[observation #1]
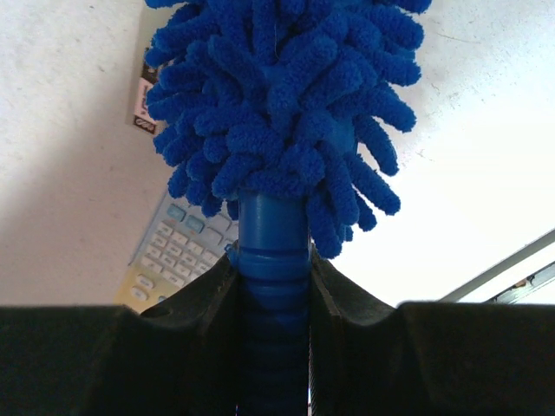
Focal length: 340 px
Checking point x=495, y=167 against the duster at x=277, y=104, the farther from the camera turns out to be point x=495, y=167.
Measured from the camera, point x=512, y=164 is 0.180 metres away.
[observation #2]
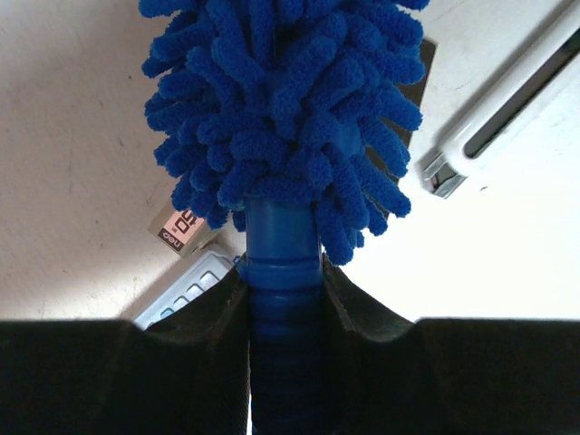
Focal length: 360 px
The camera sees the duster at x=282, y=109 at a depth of 0.096 metres.
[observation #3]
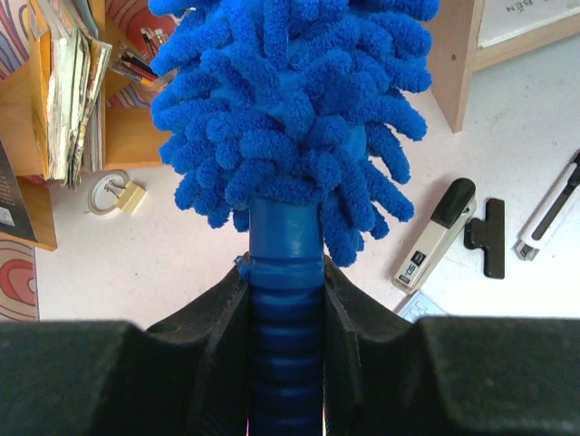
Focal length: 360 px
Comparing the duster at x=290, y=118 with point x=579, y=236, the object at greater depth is point x=579, y=236.
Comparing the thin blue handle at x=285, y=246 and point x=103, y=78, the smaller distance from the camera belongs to the thin blue handle at x=285, y=246.
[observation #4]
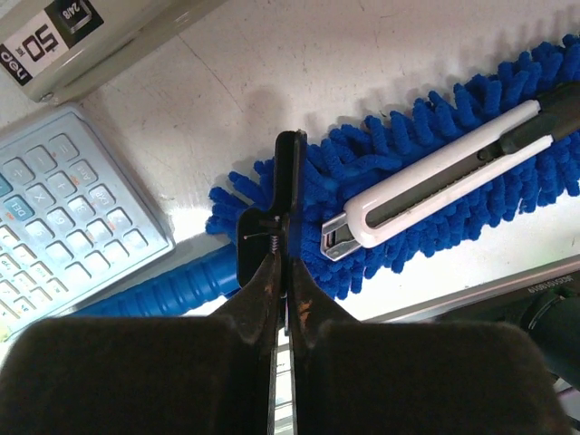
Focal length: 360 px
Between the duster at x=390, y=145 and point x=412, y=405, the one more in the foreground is point x=412, y=405.
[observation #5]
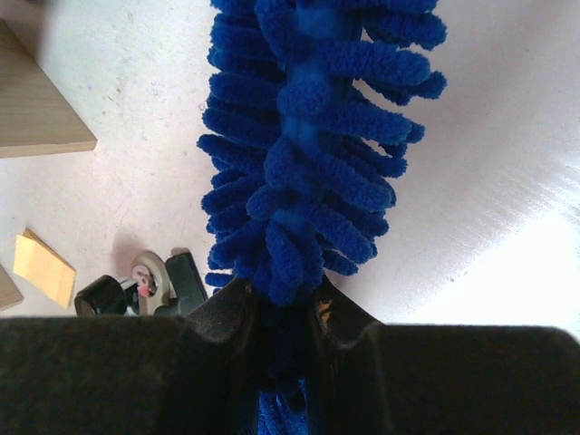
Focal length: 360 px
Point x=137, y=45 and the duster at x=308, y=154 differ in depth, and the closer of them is the duster at x=308, y=154.
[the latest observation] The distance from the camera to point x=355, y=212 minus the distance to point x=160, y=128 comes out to -0.140 metres.
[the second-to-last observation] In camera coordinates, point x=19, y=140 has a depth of 0.150 metres.
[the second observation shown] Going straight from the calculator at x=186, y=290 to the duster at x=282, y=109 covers 0.133 metres.
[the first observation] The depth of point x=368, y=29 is 0.096 metres.
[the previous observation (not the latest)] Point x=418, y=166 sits 0.182 metres from the camera.
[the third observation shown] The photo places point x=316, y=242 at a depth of 0.114 metres.
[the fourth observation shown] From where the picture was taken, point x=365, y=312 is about 0.087 metres away.
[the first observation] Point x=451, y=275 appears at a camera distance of 0.198 metres.
